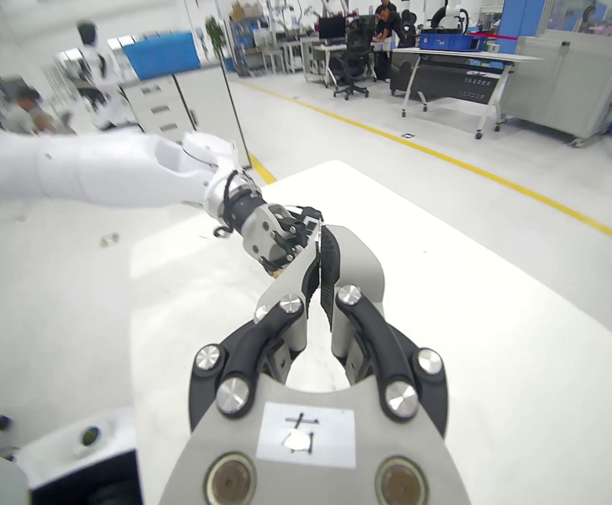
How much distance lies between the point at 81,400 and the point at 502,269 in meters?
1.664

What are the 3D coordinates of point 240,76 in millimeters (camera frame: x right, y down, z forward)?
(-1731, -4151, 5668)

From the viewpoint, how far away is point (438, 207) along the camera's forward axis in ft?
5.228

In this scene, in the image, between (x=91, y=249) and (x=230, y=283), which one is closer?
(x=230, y=283)

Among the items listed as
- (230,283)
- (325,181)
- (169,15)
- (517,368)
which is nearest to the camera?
(517,368)

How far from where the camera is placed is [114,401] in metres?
0.924

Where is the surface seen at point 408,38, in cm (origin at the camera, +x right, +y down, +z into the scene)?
(158.7, -316.2, 341.5)

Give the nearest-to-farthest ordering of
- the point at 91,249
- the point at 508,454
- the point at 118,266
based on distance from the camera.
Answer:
1. the point at 508,454
2. the point at 118,266
3. the point at 91,249

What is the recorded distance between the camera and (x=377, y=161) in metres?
2.188

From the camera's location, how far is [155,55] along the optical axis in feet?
5.369

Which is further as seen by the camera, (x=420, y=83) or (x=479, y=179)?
(x=420, y=83)

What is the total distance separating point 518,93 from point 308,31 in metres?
4.921

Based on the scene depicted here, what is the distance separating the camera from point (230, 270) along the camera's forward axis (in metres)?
0.448

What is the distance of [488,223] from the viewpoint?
1.410m

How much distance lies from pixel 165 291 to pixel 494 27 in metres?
7.943

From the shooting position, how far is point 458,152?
209.9 centimetres

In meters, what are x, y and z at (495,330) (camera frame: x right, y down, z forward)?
(0.256, 0.127, 0.295)

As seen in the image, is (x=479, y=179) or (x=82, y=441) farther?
(x=479, y=179)

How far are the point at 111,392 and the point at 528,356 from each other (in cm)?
149.5

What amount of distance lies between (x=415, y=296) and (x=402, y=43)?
4.711 m

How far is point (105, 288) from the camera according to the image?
1432 mm

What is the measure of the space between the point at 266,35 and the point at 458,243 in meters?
6.757

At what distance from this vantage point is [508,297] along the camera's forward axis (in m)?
0.324
